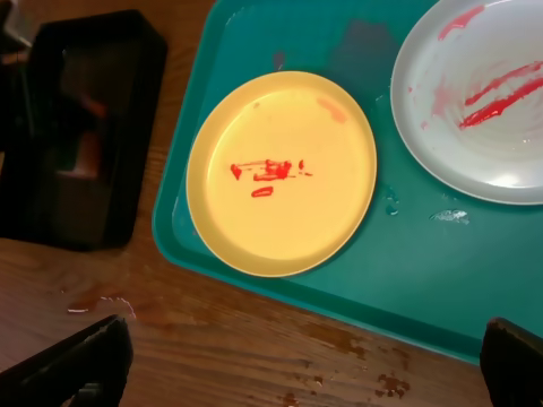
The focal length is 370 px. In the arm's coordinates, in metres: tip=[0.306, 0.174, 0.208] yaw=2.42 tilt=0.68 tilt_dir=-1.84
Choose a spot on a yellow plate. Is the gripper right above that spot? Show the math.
Yellow plate: pixel (281, 167)
Going straight down, the gripper lands at: (395, 287)
Gap right in the image ≈ -0.101 m
Gap up in the image ≈ 0.108 m
Image right, in the arm's axes = (cos(yaw), sin(yaw)) = (cos(2.42), sin(2.42)) = (-0.751, 0.661)
Image up, in the arm's axes = (-sin(yaw), cos(yaw)) = (-0.661, -0.751)
Move = gap right × image right + gap up × image up = -0.101 × (-0.751, 0.661) + 0.108 × (-0.661, -0.751) = (0.004, -0.148) m
Goal = tip + move = (0.306, 0.174) + (0.004, -0.148) = (0.310, 0.026) m
Distance to move = √(0.004² + (-0.148)²) = 0.148 m
Lined up (within 0.02 m)? 0.148 ≥ 0.02, so no
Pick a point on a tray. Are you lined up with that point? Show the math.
Tray: pixel (455, 260)
Going straight down, the gripper lands at: (395, 287)
Gap right in the image ≈ 0.046 m
Gap up in the image ≈ 0.022 m
Image right, in the arm's axes = (cos(yaw), sin(yaw)) = (cos(2.42), sin(2.42)) = (-0.751, 0.661)
Image up, in the arm's axes = (-sin(yaw), cos(yaw)) = (-0.661, -0.751)
Move = gap right × image right + gap up × image up = 0.046 × (-0.751, 0.661) + 0.022 × (-0.661, -0.751) = (-0.049, 0.014) m
Goal = tip + move = (0.306, 0.174) + (-0.049, 0.014) = (0.257, 0.188) m
Distance to move = √((-0.049)² + 0.014²) = 0.051 m
Lined up (within 0.02 m)? 0.051 ≥ 0.02, so no
